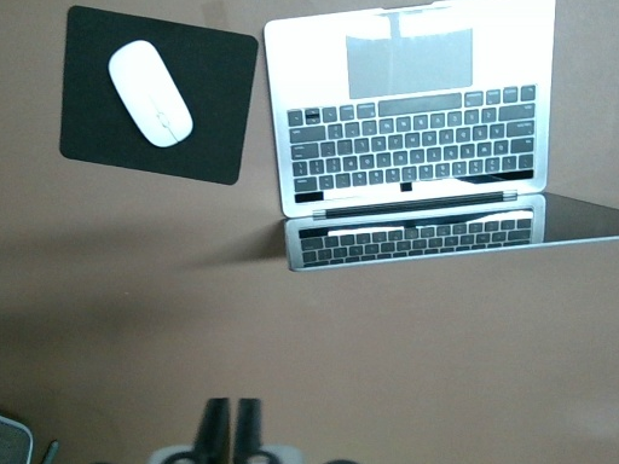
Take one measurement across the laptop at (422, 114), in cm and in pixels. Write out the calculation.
Real size ~ 30.3 cm
Endpoints: (274, 131), (549, 100)
Size in the image = sqrt((549 - 274)**2 + (131 - 100)**2) = 277 px
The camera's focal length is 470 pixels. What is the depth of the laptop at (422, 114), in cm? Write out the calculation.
Distance = focal length * real size / size in the image = 470 * 30.3 / 277 = 51.4 cm
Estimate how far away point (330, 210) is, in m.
0.541
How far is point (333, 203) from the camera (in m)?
0.539
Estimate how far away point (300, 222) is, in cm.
51.7
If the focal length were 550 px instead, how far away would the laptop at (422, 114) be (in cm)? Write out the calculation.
Distance = focal length * real size / size in the image = 550 * 30.3 / 277 = 60.2 cm
